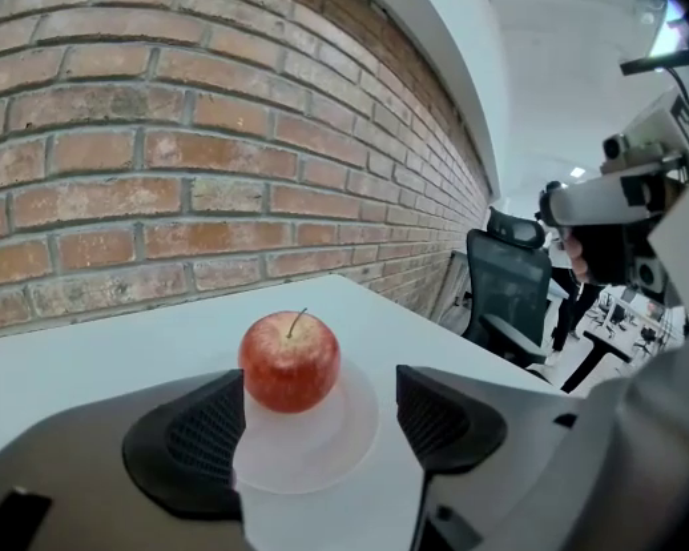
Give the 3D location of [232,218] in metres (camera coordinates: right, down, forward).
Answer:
(-0.165, -0.085, 0.264)

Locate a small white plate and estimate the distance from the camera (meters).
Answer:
(343,446), 0.128 meters

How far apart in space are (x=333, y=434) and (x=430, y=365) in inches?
6.13

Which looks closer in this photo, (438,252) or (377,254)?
(377,254)

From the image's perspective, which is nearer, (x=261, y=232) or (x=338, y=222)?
(x=261, y=232)

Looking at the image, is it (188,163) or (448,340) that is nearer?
(188,163)

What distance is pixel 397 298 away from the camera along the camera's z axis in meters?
0.850

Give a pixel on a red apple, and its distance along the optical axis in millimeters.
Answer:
(290, 361), 116 millimeters

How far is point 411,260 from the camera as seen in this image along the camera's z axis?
2.701 feet

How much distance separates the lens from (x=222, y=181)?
235 mm

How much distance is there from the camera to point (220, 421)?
0.181 ft

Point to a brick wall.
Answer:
(137, 180)

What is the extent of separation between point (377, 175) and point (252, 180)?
0.324m

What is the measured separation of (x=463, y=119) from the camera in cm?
76.2

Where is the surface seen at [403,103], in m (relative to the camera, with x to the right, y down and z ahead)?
(0.175, -0.479, 0.456)

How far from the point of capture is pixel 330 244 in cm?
43.6

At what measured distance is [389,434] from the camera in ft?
0.478

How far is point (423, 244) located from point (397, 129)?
0.513 m

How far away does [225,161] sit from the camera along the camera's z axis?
0.227 meters

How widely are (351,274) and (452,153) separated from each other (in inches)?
32.73
